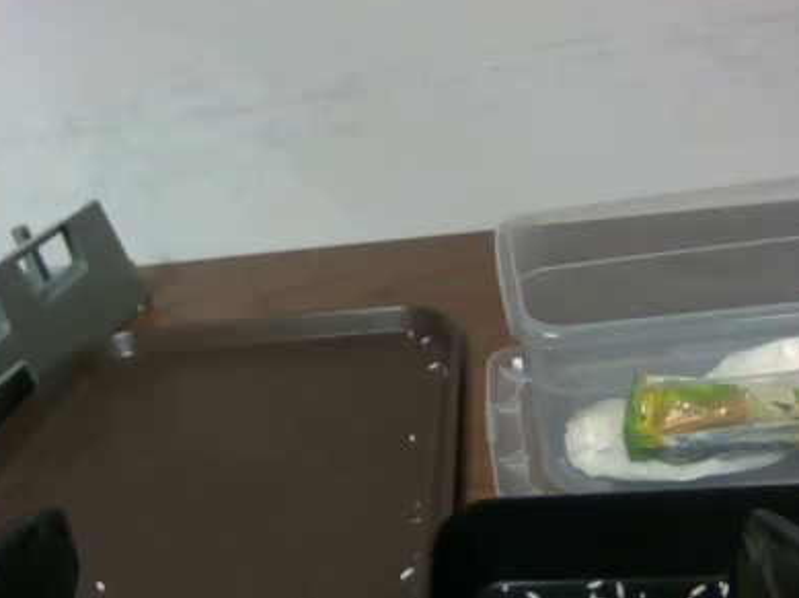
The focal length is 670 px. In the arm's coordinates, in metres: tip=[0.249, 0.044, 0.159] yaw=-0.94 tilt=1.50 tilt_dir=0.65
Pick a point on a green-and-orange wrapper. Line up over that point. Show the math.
Green-and-orange wrapper: at (771, 414)
Where the gripper would land: below the image
Error right in the image ≈ 0.146 m
Error up in the image ≈ 0.183 m
Image right, in the arm's axes = (cos(yaw), sin(yaw)) = (cos(-0.94), sin(-0.94)) = (0.590, -0.808)
Image up, in the arm's axes = (-sin(yaw), cos(yaw)) = (0.808, 0.590)
Move = error right * image right + error up * image up = 0.146 * (0.590, -0.808) + 0.183 * (0.808, 0.590) = (0.234, -0.010) m
Goal = tip + move = (0.249, 0.044) + (0.234, -0.010) = (0.483, 0.034) m
Length of the move = sqrt(0.234^2 + (-0.010)^2) = 0.234 m
Already lined up (within 0.02 m)? 0.234 >= 0.02, so no
